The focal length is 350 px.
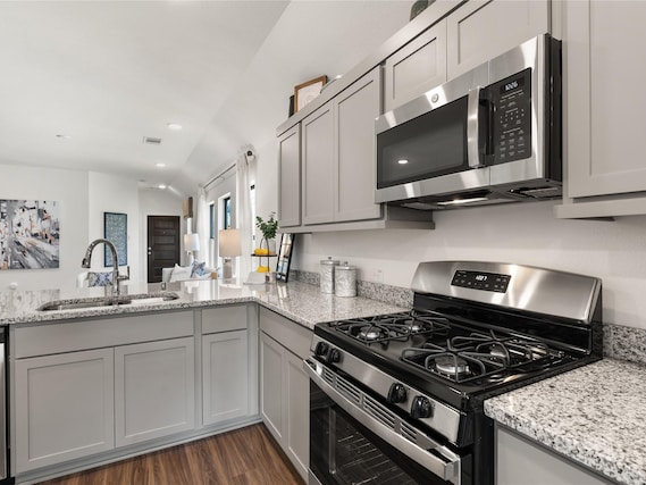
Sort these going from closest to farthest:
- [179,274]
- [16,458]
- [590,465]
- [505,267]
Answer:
[590,465] < [505,267] < [16,458] < [179,274]

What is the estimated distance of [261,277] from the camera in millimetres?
2990

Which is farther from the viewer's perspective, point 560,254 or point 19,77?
point 19,77

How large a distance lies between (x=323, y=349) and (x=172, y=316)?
45.4 inches

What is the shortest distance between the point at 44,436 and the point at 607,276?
2.60 m

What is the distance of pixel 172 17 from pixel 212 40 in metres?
0.31

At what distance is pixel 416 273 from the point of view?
1.77m

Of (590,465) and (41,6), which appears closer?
(590,465)

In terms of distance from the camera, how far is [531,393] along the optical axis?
0.86 m

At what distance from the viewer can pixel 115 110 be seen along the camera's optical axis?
363 cm

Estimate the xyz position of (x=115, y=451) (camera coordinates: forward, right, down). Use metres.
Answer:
(2.02, -1.20, 1.20)

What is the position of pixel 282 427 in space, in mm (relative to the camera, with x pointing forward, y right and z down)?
(1967, -229, 1029)

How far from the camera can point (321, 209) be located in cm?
220

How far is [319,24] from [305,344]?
1.86 meters

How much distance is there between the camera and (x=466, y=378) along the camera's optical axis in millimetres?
918

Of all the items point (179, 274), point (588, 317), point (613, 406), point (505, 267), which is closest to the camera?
point (613, 406)

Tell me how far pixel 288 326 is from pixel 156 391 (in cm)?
94

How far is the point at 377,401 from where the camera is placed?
3.58 ft

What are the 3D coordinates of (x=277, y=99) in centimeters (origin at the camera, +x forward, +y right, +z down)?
(315, -41, -127)

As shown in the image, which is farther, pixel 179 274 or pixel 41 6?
pixel 179 274

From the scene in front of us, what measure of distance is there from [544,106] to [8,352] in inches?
97.0

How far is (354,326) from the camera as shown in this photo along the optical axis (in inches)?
57.4

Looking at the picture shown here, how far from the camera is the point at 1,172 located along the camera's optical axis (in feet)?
19.1
